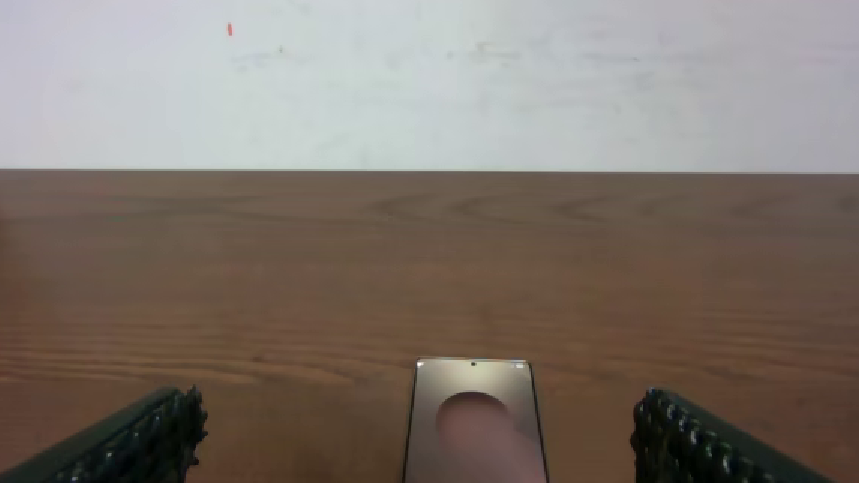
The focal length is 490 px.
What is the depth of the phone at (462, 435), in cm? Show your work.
Physical size ≈ 7.5 cm
Edge pixels: (408, 435), (541, 435)
Apparent size = 541 − 408 = 133 px
Distance from the camera = focal length × physical size ÷ apparent size = 490 × 7.5 ÷ 133 = 27.6 cm
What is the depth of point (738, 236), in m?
0.48
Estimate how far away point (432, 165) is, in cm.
61.0
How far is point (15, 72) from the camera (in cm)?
54.3
